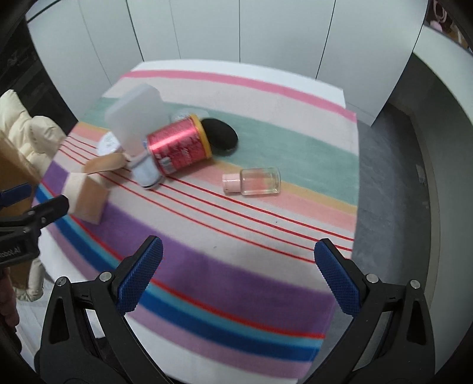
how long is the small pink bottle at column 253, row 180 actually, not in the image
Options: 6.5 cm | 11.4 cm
6.5 cm

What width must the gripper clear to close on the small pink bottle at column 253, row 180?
2.8 cm.

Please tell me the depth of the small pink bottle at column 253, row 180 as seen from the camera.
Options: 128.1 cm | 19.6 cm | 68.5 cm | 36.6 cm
19.6 cm

